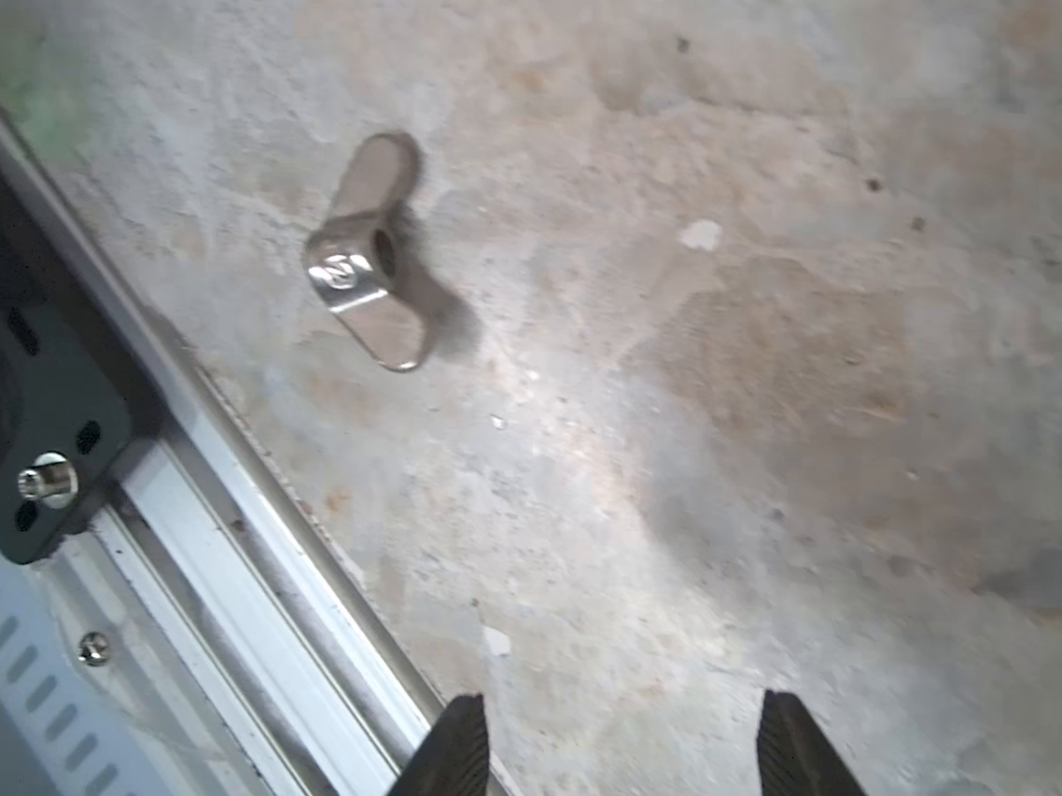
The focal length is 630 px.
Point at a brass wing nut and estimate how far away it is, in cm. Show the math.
Pixel: (350, 249)
Endpoints: (357, 151), (370, 354)
Apparent size = sqrt((370 - 357)**2 + (354 - 151)**2) = 203 px
True size ~ 4.9 cm
Distance from the camera = focal length * true size / apparent size = 630 * 4.9 / 203 = 15.2 cm
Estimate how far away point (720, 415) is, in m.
0.148
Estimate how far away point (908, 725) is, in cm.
14.4
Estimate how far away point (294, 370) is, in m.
0.176
